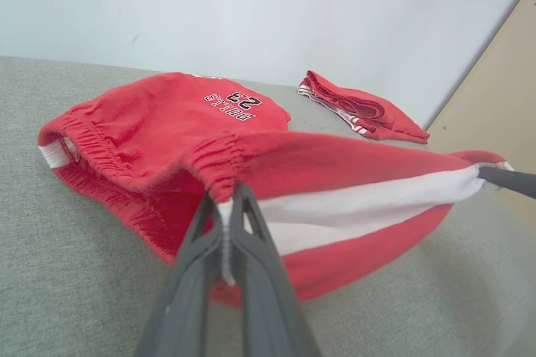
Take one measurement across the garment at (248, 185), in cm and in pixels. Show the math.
Actual size ≈ 25.9 cm
Endpoints: (42, 128), (425, 235)
Apparent size = √((425 - 42)² + (235 - 128)²) = 398 px
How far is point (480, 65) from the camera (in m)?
1.12
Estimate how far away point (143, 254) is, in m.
0.20
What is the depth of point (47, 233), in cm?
18.4
